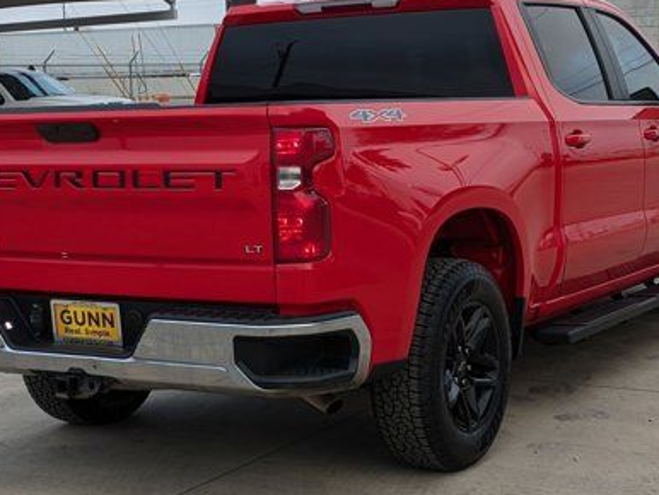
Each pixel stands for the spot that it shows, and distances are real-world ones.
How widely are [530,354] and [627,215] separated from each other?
1191 mm

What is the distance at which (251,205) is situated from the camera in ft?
12.7

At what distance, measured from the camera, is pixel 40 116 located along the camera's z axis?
4.26 m

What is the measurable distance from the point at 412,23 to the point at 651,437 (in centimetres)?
218

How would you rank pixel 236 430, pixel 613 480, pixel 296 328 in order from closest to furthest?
pixel 296 328, pixel 613 480, pixel 236 430

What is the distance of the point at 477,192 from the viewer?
181 inches

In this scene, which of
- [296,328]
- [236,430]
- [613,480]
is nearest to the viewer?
[296,328]

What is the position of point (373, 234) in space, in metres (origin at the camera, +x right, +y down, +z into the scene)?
(0.15, -0.04, 4.05)

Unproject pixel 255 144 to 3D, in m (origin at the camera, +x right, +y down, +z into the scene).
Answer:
(-0.25, -0.35, 3.85)

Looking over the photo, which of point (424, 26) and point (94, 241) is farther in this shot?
point (424, 26)

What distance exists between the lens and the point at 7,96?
18069 millimetres

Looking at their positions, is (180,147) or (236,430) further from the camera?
(236,430)

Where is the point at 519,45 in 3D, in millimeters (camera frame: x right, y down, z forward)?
(866, -923, 5323)

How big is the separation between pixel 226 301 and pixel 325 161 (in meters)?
0.60

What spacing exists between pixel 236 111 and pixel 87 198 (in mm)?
718

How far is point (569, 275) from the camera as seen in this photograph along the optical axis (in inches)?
215

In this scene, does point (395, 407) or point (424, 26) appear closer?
point (395, 407)

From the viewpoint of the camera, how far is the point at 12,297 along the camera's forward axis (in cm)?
448

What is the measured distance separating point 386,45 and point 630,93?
4.98ft

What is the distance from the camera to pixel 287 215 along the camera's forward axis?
3.85 meters

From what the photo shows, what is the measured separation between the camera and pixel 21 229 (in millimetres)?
4379

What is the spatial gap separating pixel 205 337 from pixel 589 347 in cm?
354

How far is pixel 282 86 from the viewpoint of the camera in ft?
19.0
